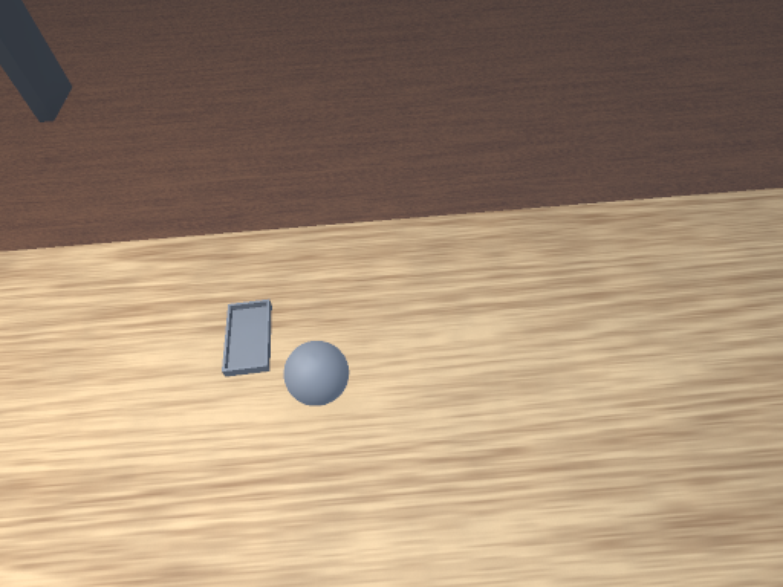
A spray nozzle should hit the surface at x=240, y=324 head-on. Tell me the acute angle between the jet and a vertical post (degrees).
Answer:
1
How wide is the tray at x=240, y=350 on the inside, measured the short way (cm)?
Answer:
3.7
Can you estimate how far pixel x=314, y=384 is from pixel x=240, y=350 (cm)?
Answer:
11.3
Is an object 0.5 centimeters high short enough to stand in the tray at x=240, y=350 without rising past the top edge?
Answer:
yes
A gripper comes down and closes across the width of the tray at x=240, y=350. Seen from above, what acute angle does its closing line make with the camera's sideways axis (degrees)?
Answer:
3
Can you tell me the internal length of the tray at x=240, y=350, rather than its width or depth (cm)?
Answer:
7.3
